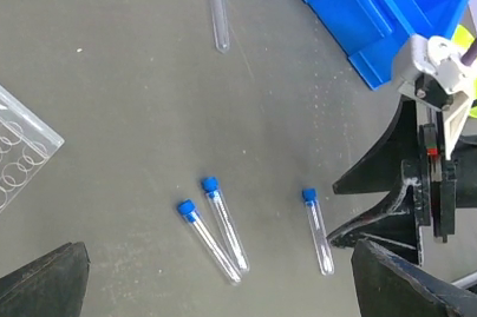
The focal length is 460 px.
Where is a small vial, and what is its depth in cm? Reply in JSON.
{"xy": [210, 184], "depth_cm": 39.2}
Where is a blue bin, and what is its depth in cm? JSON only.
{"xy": [372, 5], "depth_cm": 47.9}
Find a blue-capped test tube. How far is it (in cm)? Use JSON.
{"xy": [187, 210], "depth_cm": 37.4}
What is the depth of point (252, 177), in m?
0.431
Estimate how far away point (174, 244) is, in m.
0.372
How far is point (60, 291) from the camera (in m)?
0.126
